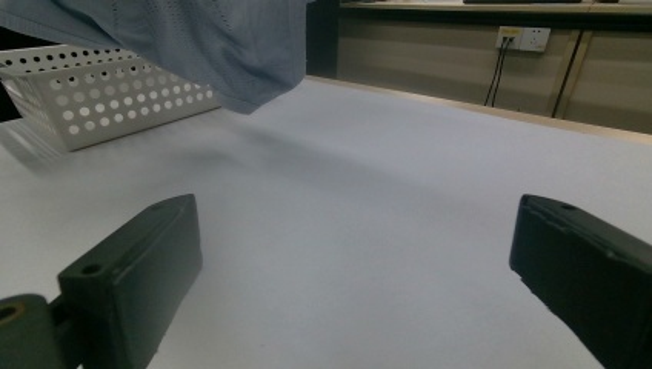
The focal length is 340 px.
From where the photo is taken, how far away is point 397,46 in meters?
1.586

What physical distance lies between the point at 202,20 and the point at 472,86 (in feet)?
4.688

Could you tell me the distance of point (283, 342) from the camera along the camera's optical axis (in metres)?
0.161

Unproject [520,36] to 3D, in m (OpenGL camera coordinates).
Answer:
(0.734, 0.556, -1.246)

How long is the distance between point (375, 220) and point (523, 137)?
8.98 inches

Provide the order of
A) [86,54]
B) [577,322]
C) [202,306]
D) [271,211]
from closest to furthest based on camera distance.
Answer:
[577,322] → [202,306] → [271,211] → [86,54]

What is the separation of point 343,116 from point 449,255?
0.269 metres

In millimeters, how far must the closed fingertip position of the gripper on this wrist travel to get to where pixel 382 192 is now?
166

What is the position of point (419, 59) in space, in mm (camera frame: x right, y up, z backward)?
(434, 578, -1543)

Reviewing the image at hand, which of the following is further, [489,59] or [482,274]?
[489,59]

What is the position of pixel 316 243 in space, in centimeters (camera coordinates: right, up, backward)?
(-0.6, -4.0, -22.2)

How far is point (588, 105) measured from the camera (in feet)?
4.049

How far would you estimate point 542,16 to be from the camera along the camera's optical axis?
117.7 centimetres

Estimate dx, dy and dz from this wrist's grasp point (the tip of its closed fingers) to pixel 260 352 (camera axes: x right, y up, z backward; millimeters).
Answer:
(-39, -73, -43)

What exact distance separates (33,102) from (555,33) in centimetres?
149.2

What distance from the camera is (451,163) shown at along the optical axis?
0.315 meters

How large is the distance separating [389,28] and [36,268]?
1.646 metres

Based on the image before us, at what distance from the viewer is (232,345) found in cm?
16.0

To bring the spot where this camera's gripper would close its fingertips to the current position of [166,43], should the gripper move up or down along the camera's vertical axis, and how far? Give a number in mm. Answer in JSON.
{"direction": "up", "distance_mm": 113}

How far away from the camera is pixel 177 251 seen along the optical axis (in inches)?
3.05

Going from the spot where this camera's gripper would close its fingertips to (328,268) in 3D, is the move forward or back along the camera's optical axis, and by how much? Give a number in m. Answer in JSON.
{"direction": "forward", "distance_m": 0.089}

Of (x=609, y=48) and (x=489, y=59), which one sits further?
(x=489, y=59)

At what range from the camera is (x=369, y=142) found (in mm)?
360

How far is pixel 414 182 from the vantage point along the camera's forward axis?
287mm

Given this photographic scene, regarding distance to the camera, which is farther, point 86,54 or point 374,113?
point 86,54

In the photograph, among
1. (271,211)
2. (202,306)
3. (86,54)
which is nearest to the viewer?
(202,306)

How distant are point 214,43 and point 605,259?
11.26 inches
